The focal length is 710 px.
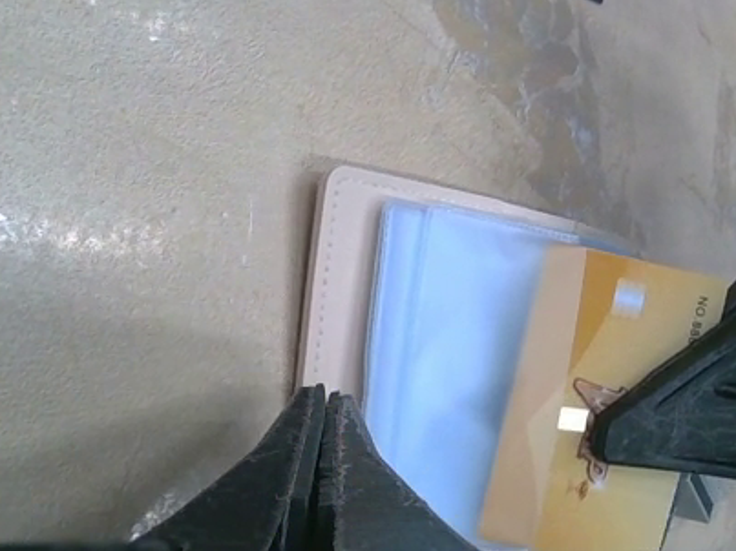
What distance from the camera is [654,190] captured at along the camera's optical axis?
0.309 meters

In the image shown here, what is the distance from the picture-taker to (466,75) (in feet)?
0.699

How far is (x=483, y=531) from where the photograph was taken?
0.633 feet

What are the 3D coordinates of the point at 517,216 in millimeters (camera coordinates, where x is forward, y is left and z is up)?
(228, -48, 19)

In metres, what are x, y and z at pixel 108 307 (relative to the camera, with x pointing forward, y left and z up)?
(0.133, 0.049, -0.006)

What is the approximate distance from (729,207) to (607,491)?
24.0cm

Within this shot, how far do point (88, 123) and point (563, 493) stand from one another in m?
0.150

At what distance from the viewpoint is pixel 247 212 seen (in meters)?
0.156

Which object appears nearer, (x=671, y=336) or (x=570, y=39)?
(x=671, y=336)

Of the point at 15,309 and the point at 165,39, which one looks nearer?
the point at 15,309

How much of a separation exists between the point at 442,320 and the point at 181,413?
0.073 metres

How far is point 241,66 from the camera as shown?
0.511 ft

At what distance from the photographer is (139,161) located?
13.8 cm

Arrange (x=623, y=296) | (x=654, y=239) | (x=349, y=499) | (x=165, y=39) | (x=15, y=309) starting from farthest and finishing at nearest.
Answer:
1. (x=654, y=239)
2. (x=623, y=296)
3. (x=165, y=39)
4. (x=15, y=309)
5. (x=349, y=499)

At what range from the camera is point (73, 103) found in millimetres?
129

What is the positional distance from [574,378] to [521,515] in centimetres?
4.0

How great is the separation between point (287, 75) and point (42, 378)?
8.5 cm

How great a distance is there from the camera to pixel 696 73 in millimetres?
344

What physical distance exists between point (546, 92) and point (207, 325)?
155mm

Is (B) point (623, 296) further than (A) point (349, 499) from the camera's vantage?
Yes

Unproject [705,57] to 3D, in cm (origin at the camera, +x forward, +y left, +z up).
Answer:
(35.4, -16.8, 10.8)

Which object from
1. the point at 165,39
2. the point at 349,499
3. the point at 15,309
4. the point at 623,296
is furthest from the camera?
the point at 623,296

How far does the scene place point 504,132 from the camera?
0.227 metres
